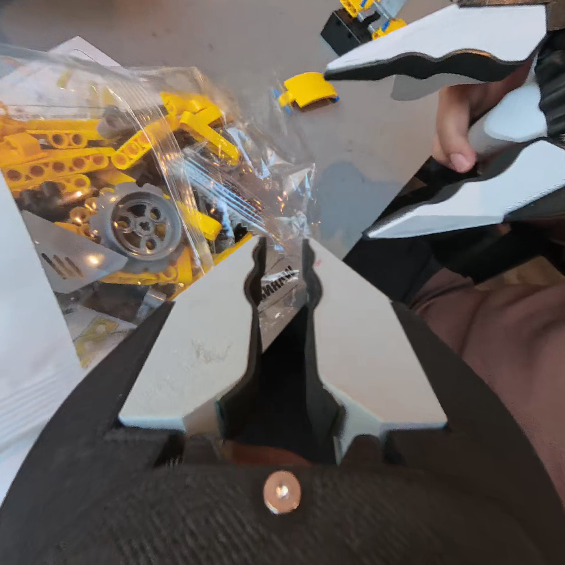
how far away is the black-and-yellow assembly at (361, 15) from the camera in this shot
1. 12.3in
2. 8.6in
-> 1
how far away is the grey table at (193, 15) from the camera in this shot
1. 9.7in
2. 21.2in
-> 1
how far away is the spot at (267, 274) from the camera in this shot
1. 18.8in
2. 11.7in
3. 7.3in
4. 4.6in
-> 3
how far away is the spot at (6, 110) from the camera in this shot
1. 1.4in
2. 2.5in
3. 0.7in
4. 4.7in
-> 4
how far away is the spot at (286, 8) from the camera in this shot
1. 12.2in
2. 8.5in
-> 1
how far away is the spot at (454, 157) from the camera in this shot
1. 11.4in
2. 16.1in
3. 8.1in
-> 3
